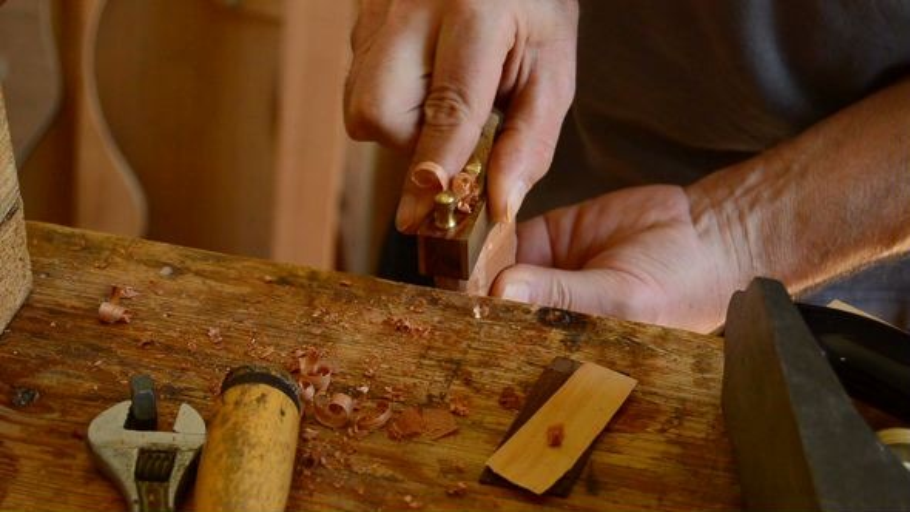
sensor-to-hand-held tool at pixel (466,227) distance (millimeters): 665
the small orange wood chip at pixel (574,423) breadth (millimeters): 22
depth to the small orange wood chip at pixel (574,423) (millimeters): 614
